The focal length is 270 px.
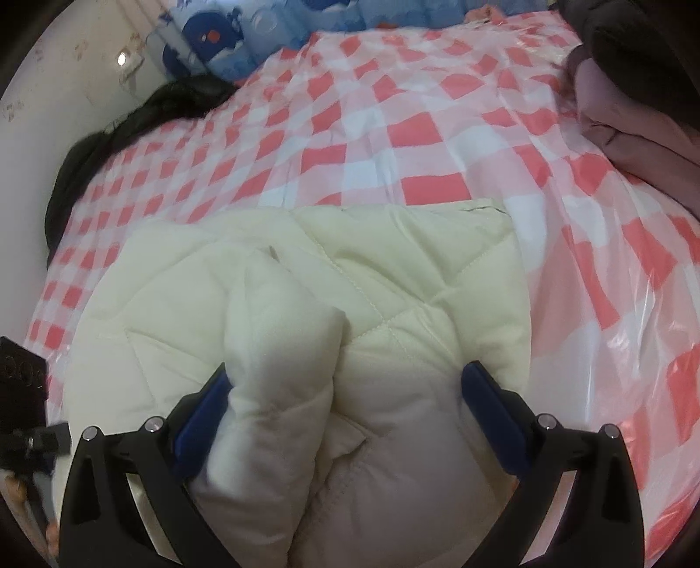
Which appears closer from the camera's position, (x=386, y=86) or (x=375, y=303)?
(x=375, y=303)

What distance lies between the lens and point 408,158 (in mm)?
241

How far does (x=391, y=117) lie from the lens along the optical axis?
0.289 meters

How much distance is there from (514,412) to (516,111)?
349 millimetres

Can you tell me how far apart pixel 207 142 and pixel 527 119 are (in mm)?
634

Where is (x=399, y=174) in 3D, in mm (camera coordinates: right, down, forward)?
(46, -109, 232)

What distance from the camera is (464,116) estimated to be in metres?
0.250

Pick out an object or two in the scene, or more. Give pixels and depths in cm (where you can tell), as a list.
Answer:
- cream quilted jacket (306, 332)
- checked bed (394, 131): 27.3 cm

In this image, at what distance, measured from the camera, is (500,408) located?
73mm

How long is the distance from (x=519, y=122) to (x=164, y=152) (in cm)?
79.6

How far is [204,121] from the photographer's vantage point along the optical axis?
1.853 ft

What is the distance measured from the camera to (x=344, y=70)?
427 millimetres

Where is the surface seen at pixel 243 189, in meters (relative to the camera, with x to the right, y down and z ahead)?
(-0.146, -0.141, 0.333)

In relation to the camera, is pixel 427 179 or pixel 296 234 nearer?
pixel 296 234

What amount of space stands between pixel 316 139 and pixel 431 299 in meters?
0.295

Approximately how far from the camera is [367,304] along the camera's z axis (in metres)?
0.138

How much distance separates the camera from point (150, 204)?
0.477m
